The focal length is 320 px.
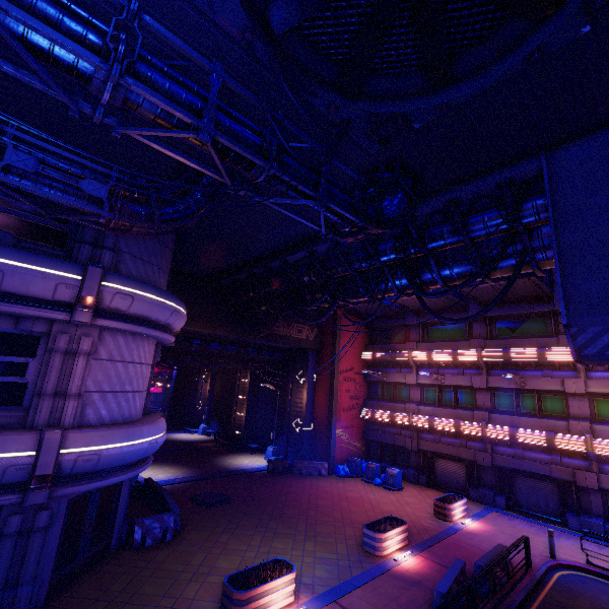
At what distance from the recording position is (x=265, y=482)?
842 inches

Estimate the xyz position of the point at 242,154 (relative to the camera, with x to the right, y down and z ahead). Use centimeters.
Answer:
(-103, -251, 542)

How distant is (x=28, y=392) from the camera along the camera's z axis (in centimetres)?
945

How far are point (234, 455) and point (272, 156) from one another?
2804 cm

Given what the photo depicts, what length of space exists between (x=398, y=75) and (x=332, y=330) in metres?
22.3

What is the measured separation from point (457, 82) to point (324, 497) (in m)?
20.5

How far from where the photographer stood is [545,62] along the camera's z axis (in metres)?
6.04

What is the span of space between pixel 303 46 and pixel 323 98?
848 millimetres

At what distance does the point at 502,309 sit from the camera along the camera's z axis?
21.3 meters

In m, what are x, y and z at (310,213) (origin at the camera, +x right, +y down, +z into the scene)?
(0.23, -3.48, 12.35)

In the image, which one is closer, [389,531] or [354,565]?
[354,565]

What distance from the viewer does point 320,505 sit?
17.9 metres

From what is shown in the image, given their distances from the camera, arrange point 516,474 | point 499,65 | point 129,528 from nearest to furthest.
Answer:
point 499,65 < point 129,528 < point 516,474

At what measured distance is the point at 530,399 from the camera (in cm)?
1973

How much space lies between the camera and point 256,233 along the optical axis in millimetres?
14473

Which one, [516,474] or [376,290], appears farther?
[516,474]

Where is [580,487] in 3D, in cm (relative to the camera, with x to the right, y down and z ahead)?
(1470, 974, 1707)

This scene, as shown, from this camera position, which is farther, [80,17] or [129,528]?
[129,528]

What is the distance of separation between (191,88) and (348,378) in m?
24.4

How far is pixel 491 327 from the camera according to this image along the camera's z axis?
72.3 feet

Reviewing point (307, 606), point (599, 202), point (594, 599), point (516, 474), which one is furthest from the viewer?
point (516, 474)

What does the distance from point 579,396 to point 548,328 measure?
409 centimetres

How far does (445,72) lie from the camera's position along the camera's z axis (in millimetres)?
5519
